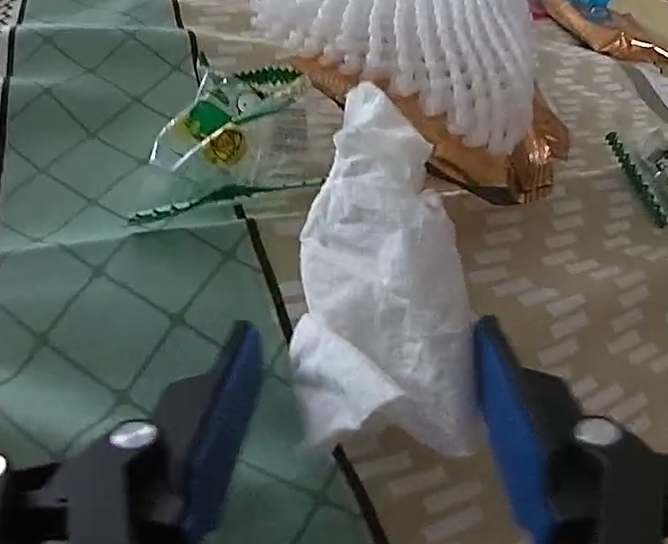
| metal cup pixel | not found |
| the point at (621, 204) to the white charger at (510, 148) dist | not visible |
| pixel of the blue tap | blue tap not visible |
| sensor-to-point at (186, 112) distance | 15 cm |
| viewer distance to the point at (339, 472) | 12 cm |
